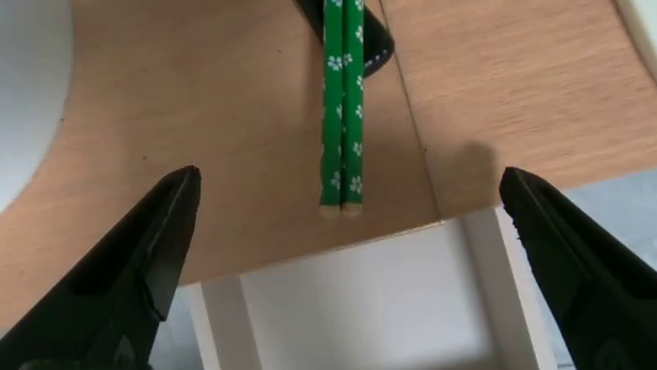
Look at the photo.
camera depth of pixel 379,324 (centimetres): 55.8
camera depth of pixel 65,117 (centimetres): 16.5
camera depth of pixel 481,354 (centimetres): 54.7
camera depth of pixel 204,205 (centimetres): 16.4
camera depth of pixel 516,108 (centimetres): 16.2
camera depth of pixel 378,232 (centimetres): 16.0
